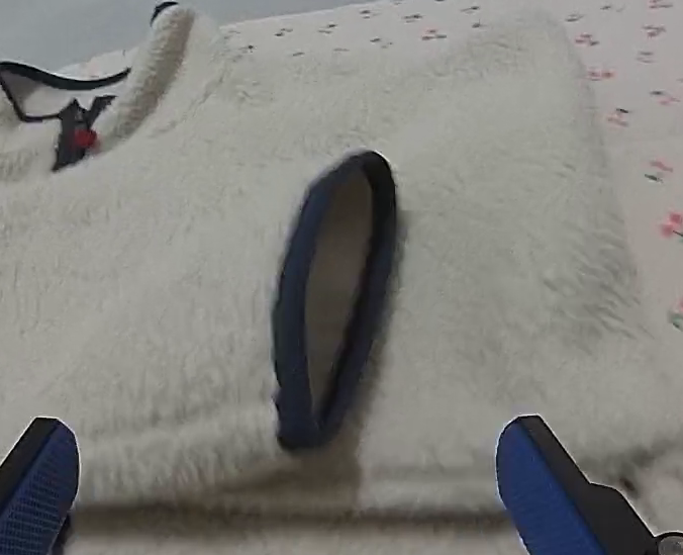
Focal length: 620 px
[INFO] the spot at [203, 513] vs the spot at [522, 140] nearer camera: the spot at [203, 513]
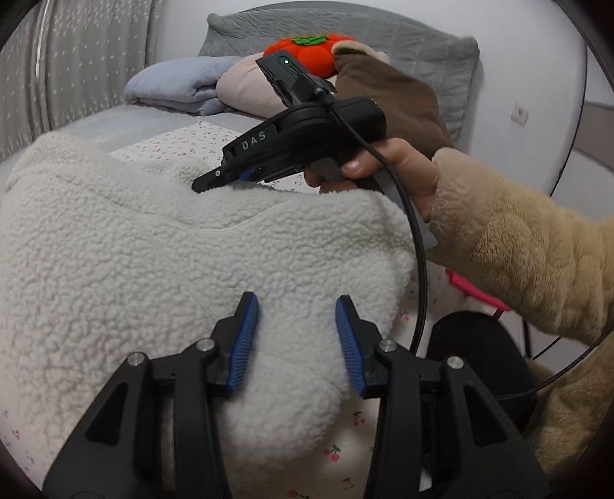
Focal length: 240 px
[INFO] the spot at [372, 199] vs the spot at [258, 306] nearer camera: the spot at [258, 306]
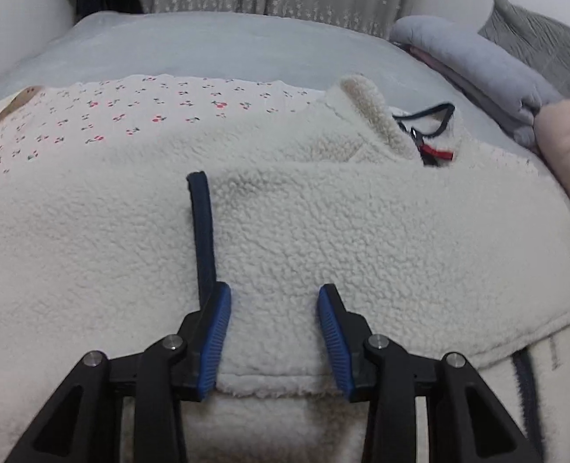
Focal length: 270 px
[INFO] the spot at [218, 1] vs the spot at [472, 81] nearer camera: the spot at [472, 81]
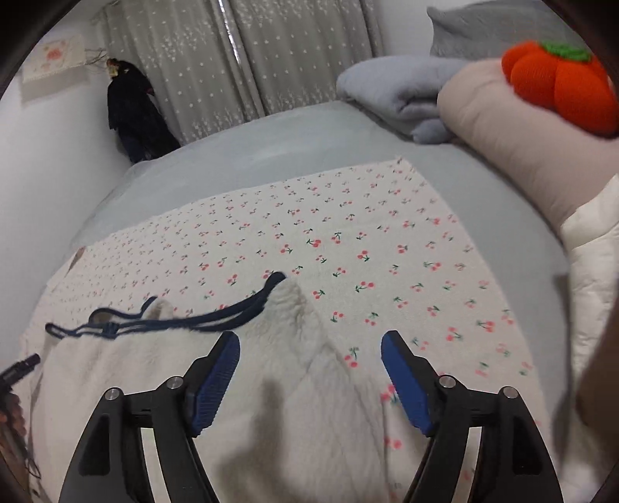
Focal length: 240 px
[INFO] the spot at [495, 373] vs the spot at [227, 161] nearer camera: the spot at [495, 373]
